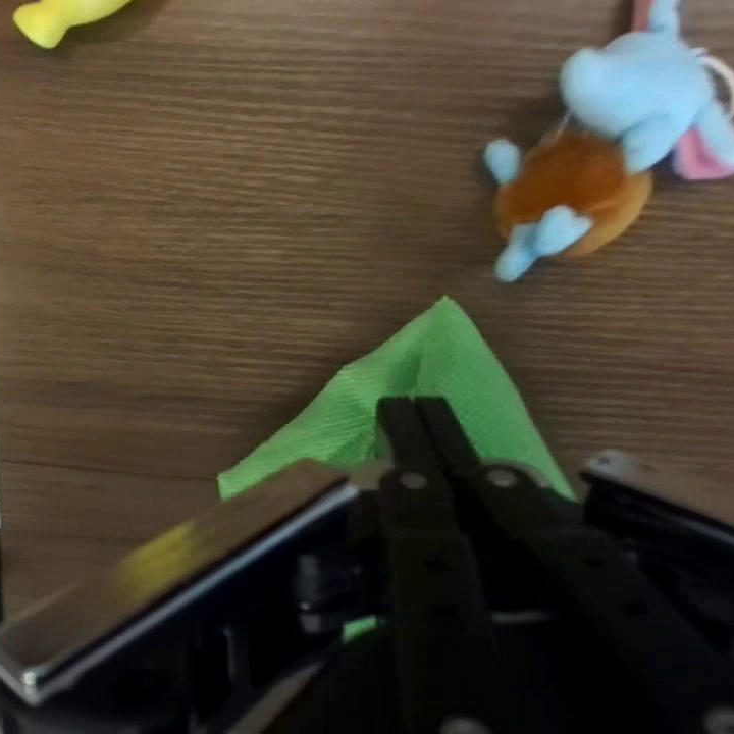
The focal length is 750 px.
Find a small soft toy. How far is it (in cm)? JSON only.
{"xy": [638, 93], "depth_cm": 22.3}
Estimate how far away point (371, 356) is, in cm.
26.6
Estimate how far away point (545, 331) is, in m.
0.288
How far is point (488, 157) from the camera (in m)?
0.264
